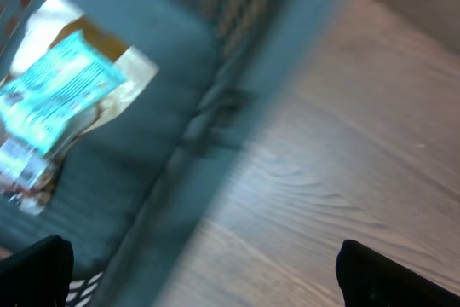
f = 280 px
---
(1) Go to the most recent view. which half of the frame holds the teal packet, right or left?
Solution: Left
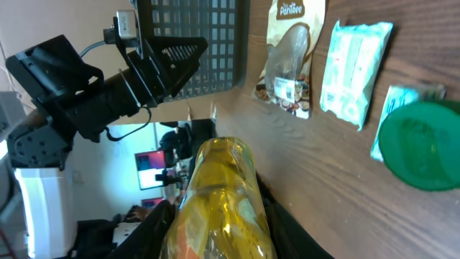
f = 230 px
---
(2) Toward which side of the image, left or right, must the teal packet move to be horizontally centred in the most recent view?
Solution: Left
